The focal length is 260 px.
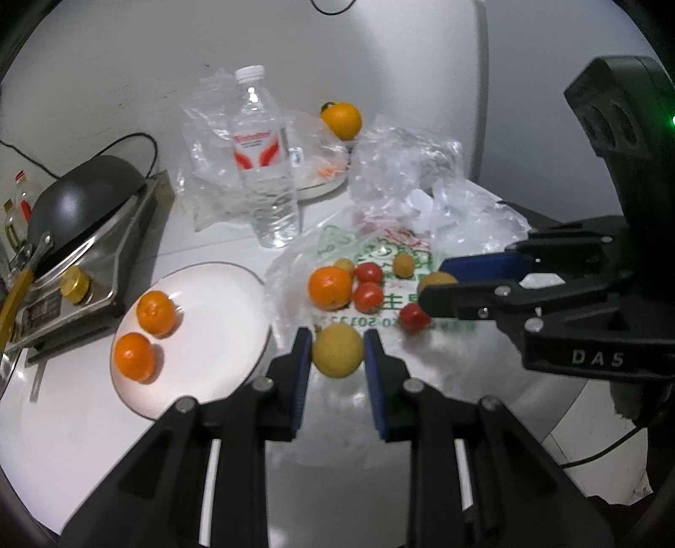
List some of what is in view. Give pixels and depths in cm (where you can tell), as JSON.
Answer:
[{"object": "stove", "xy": [105, 261]}, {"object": "white plate", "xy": [220, 320], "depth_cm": 23.2}, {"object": "water bottle", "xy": [265, 168]}, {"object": "small yellow-brown round fruit", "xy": [337, 354], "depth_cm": 10.7}]

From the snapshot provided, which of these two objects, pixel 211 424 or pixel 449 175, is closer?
pixel 211 424

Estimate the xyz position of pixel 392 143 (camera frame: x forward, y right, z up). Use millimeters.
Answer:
(282, 69, 157)

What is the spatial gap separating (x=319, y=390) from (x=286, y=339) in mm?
48

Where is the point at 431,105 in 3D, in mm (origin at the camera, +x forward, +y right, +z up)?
(630, 294, 511)

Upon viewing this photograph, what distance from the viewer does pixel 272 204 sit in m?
0.290

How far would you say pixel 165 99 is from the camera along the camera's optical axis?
388 mm

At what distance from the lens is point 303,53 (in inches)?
17.41

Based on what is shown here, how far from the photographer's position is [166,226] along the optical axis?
415mm

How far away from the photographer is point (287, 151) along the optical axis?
0.269m

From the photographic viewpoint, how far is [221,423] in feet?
0.205

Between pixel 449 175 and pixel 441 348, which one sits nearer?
pixel 441 348

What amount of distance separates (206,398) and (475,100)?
1.039 m

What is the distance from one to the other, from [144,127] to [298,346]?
63.5cm

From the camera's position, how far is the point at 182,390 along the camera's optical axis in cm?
17.3

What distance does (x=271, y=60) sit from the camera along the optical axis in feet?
1.409

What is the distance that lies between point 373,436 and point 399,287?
0.152 meters

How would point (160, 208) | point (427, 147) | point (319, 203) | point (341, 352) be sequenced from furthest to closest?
point (160, 208), point (319, 203), point (427, 147), point (341, 352)
